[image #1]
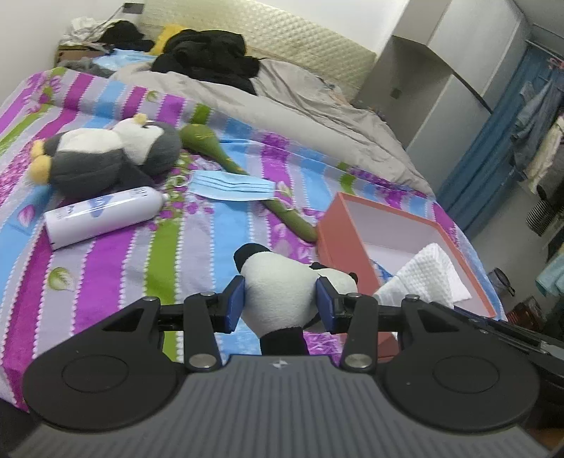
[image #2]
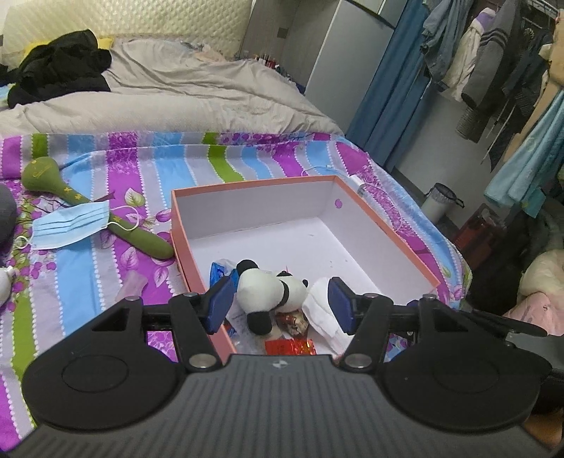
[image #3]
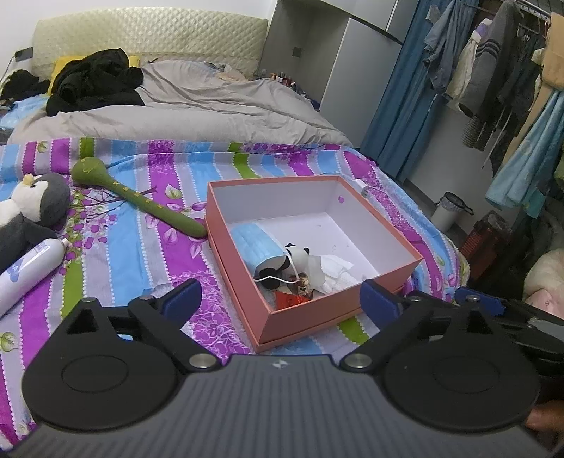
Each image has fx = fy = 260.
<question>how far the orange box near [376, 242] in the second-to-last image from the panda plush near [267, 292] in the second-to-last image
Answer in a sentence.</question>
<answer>Measured point to point, the orange box near [376, 242] in the second-to-last image and the panda plush near [267, 292] in the second-to-last image are 265 mm apart.</answer>
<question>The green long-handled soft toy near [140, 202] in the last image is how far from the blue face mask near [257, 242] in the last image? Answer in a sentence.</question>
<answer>The distance of the blue face mask near [257, 242] in the last image from the green long-handled soft toy near [140, 202] in the last image is about 311 mm.</answer>
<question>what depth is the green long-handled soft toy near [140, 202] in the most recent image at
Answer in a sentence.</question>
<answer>The distance between the camera and the green long-handled soft toy near [140, 202] in the most recent image comes out to 553 mm.</answer>
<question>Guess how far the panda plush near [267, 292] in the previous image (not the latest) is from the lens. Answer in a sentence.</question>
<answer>The panda plush near [267, 292] in the previous image (not the latest) appears at a camera distance of 319 mm.</answer>
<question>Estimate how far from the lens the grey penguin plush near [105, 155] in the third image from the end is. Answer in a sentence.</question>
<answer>The camera is separated from the grey penguin plush near [105, 155] in the third image from the end by 378 mm.</answer>
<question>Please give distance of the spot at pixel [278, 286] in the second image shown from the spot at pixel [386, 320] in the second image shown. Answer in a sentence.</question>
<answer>As the crow flies, the spot at pixel [278, 286] in the second image shown to the spot at pixel [386, 320] in the second image shown is 259 mm.</answer>
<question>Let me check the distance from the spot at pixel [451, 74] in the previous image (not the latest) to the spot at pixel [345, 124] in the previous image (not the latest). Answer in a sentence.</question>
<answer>The distance from the spot at pixel [451, 74] in the previous image (not the latest) to the spot at pixel [345, 124] in the previous image (not the latest) is 1309 mm.</answer>
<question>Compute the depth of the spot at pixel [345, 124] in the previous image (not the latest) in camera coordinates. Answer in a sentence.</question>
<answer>From where the picture was taken, the spot at pixel [345, 124] in the previous image (not the latest) is about 2390 mm away.</answer>
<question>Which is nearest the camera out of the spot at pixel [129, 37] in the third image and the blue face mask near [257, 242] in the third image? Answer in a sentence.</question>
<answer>In the depth comparison of the spot at pixel [129, 37] in the third image and the blue face mask near [257, 242] in the third image, the closer one is the blue face mask near [257, 242] in the third image.</answer>
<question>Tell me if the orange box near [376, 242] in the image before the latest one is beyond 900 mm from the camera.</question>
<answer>no</answer>
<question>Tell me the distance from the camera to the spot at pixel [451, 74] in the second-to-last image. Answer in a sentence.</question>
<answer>From where the picture was taken, the spot at pixel [451, 74] in the second-to-last image is about 1145 mm away.</answer>
